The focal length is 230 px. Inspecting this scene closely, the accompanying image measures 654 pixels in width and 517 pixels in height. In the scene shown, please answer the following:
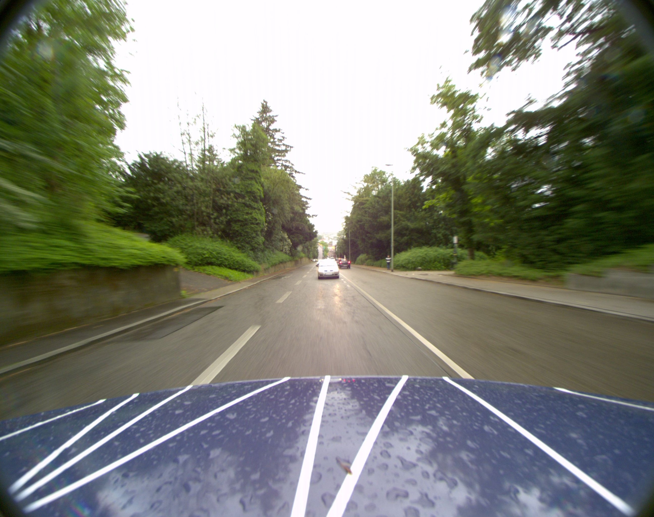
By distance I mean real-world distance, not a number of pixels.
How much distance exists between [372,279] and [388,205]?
14745 millimetres

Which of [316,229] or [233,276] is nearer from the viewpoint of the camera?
[233,276]

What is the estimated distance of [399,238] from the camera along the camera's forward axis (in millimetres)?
26092

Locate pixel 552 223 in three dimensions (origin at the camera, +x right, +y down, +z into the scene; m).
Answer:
(8.64, -1.45, 8.83)

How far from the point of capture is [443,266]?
2204 cm

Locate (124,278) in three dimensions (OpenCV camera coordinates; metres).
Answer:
(-6.29, 0.54, 7.09)

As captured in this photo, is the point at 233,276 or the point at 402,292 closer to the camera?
the point at 402,292

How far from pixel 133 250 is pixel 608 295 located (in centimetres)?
1489

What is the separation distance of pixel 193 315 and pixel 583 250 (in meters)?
13.4

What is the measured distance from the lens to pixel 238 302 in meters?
9.77

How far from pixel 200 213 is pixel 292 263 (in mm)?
27869

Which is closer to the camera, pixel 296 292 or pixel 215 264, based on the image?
pixel 296 292

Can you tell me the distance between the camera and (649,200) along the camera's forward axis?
621cm

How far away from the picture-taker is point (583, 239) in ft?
25.6

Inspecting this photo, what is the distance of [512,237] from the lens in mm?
10379

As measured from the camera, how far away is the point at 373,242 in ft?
116

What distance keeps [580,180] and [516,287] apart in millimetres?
4220

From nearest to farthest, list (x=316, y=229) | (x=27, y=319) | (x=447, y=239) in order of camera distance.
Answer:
(x=27, y=319)
(x=447, y=239)
(x=316, y=229)

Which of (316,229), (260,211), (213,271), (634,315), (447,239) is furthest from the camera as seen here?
(316,229)

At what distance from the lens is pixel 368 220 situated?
29.4 meters

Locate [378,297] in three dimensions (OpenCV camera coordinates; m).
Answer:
(2.05, 1.47, 9.34)

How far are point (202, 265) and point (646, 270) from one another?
20.7 metres

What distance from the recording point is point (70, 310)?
550cm
